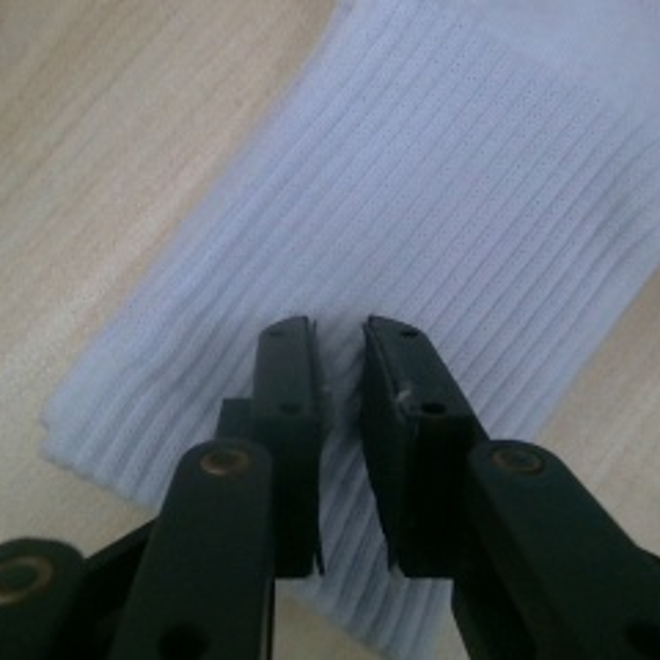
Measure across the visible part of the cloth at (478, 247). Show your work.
Real span ≈ 7.3 cm
Opposite edges: (281, 104), (604, 338)
Apparent span = √((604 − 281)² + (338 − 104)²) = 399 px
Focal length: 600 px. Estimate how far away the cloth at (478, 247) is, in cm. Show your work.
Depth = focal length × real span ÷ apparent span = 600 × 7.3 ÷ 399 = 11.0 cm
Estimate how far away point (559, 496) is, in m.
0.06
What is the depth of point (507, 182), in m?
0.10
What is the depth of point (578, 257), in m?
0.10
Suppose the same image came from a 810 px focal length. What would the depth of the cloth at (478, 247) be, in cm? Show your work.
Depth = focal length × real span ÷ apparent span = 810 × 7.3 ÷ 399 = 14.8 cm
